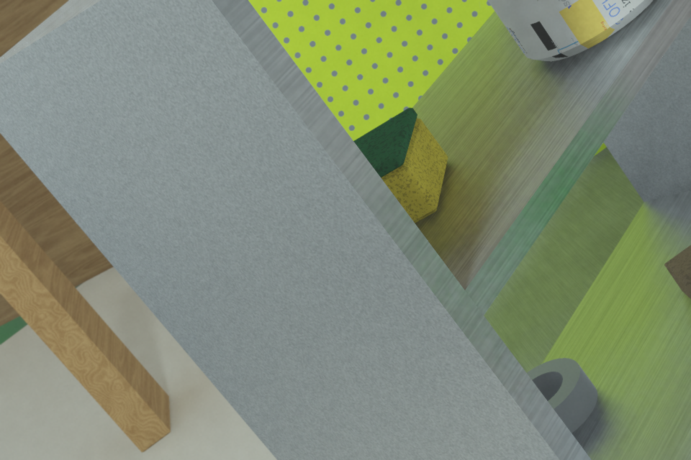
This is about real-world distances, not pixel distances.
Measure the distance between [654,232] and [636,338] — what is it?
117 millimetres

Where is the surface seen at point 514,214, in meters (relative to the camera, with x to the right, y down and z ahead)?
(0.073, -0.007, 0.579)

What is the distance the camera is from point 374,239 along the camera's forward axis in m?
0.533

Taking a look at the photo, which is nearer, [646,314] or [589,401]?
[589,401]

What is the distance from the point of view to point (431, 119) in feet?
2.513

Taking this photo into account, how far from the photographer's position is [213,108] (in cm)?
53.4

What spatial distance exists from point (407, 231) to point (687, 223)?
39.2cm

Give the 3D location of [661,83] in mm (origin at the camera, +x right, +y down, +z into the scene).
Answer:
(202, -94, 861)

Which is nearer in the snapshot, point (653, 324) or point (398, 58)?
point (653, 324)

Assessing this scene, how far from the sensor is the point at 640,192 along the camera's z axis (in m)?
0.932

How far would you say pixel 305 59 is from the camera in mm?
1039

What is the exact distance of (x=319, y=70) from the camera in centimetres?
104.3

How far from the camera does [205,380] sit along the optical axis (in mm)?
3306

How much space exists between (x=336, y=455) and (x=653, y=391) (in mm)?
190

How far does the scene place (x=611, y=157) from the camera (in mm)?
1071

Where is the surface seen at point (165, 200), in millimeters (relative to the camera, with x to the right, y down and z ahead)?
(-80, -13, 597)

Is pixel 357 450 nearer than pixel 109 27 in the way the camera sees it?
No

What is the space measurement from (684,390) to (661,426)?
0.088 ft

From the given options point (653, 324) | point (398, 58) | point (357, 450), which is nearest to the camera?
point (357, 450)

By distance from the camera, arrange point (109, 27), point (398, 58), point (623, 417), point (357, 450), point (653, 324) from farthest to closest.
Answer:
1. point (398, 58)
2. point (653, 324)
3. point (623, 417)
4. point (357, 450)
5. point (109, 27)

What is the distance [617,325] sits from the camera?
82.2 centimetres

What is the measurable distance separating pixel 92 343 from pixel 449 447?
2.557 meters

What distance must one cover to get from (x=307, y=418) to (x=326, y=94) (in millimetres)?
440
